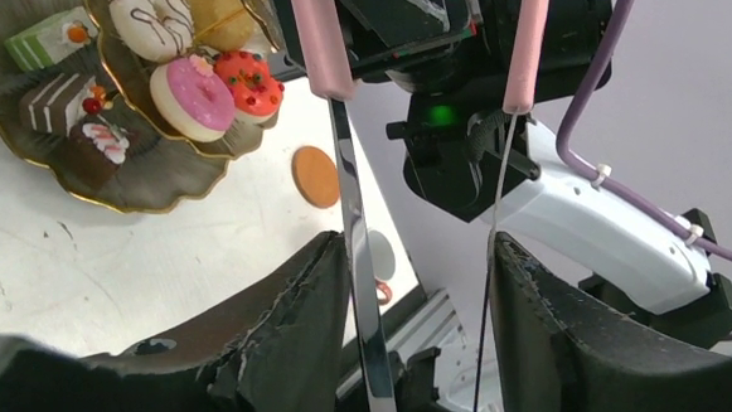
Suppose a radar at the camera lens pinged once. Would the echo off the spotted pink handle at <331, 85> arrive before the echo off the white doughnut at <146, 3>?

Yes

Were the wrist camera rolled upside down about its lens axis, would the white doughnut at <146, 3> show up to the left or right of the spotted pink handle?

Right

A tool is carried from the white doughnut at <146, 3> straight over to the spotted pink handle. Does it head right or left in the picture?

Right

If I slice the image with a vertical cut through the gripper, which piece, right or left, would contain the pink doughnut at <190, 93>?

Left

